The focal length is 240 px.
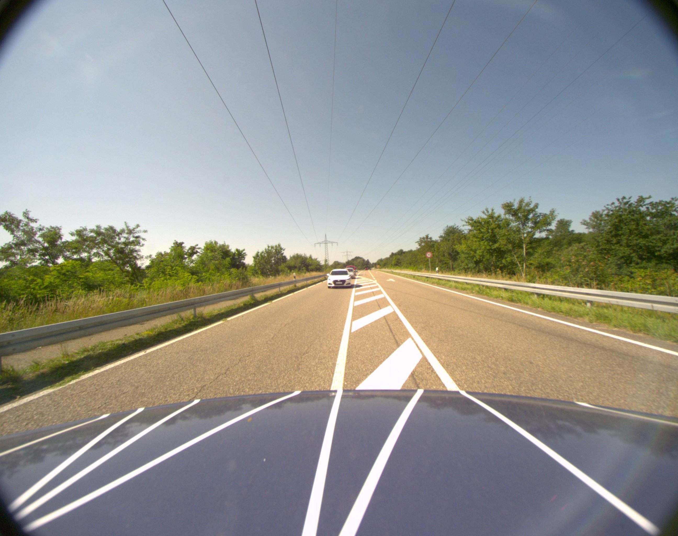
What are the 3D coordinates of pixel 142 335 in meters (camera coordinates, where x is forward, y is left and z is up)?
(6.47, 5.37, -1.77)

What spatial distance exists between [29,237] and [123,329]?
17.0 m

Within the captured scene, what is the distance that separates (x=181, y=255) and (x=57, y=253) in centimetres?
584

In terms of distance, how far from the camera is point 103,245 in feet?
60.3

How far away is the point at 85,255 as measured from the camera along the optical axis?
701 inches

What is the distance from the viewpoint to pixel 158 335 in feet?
19.6

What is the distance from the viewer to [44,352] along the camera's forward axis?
12.2ft

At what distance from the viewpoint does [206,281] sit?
52.2ft

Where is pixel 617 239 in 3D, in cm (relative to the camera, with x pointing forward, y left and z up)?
(2429, -2829, 322)

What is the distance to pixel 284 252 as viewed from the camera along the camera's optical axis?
161 feet

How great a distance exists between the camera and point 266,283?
20.6 meters

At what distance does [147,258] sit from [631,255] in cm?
4273

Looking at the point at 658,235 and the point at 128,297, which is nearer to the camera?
the point at 128,297

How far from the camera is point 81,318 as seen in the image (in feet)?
22.8

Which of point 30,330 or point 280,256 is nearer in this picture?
point 30,330

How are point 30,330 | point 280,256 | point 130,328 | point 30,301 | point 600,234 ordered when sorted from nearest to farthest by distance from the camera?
point 130,328 < point 30,330 < point 30,301 < point 600,234 < point 280,256

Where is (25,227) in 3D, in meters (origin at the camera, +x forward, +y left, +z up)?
(13.77, 18.23, 2.49)

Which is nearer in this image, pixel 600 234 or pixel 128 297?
pixel 128 297

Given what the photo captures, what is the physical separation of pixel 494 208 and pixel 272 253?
40.4 metres

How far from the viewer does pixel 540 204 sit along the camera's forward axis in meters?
17.5

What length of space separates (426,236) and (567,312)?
170ft

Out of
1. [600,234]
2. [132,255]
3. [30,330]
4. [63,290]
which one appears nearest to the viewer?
[30,330]

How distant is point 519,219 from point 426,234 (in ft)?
126
